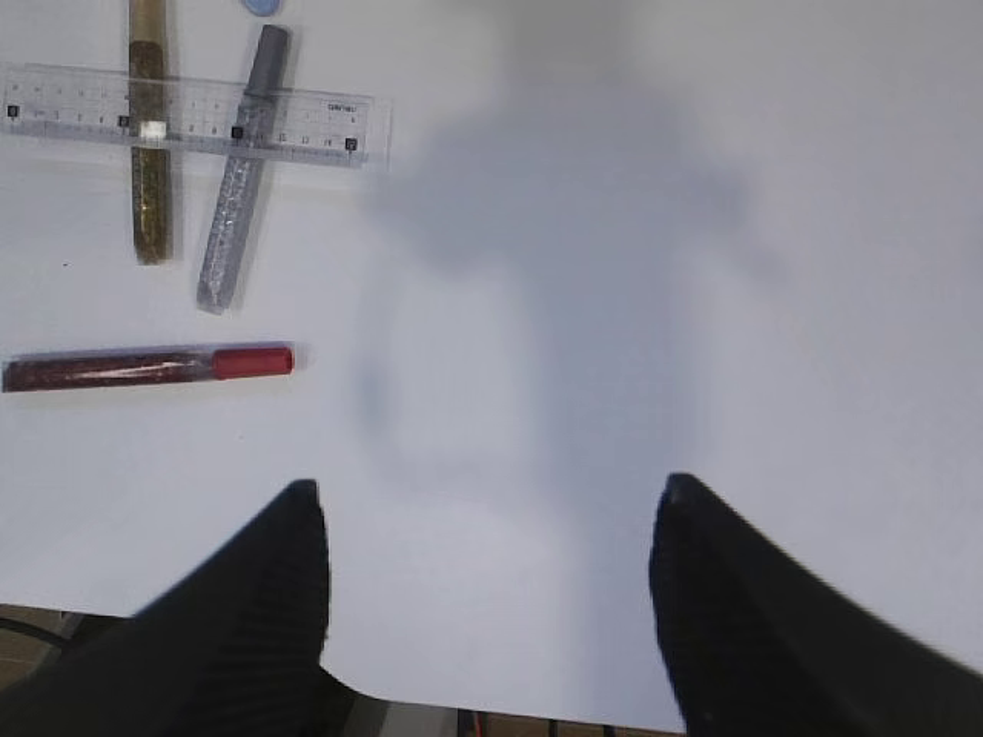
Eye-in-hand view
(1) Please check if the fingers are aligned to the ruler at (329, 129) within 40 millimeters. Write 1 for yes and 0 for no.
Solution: 0
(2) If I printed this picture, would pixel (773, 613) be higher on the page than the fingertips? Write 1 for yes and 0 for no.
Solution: 0.
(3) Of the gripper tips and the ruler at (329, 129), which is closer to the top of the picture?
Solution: The ruler at (329, 129) is closer to the top edge than the gripper tips.
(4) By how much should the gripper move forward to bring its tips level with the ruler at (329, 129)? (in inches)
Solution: Still 10.0 inches.
